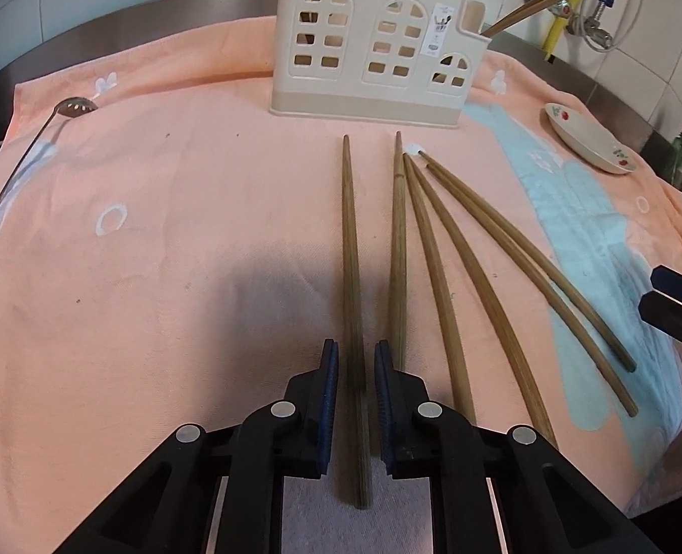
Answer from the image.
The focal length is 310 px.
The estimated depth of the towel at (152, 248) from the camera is 0.145 m.
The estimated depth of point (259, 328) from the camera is 0.131 m.
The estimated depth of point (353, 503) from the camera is 0.093 m.
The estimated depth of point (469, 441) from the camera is 0.061 m.
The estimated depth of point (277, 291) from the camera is 0.142 m.
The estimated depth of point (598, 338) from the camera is 0.151 m.
